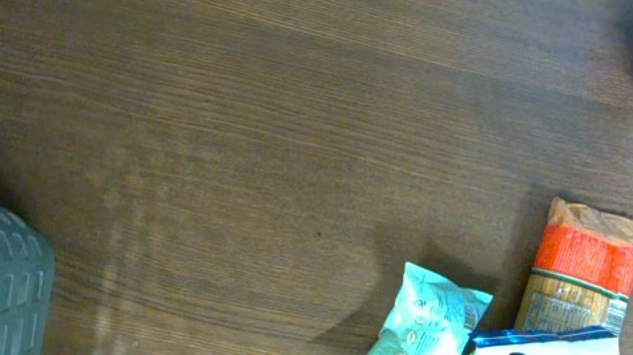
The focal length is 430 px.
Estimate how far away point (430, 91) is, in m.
0.39
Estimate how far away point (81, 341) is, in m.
0.36
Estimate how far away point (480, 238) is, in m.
0.39
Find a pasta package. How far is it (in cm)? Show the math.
Position in the image: (591, 261)
Edges: (535, 262), (630, 290)
Apparent span = sqrt((630 - 535)^2 + (290 - 262)^2) = 99 px
Physical span: about 8.1 cm
Depth = focal length * physical span / apparent span = 430 * 8.1 / 99 = 35.2 cm
